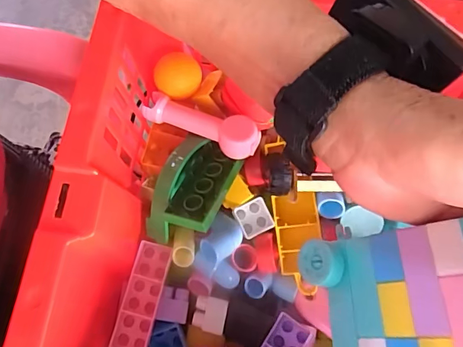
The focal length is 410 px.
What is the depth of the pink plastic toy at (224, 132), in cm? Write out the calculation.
Edges: (141, 104), (253, 155)
Physical size ≈ 9.1 cm
Apparent size = √((253 - 141)² + (155 - 104)²) = 123 px
Depth = focal length × physical size / apparent size = 410 × 9.1 / 123 = 30.3 cm
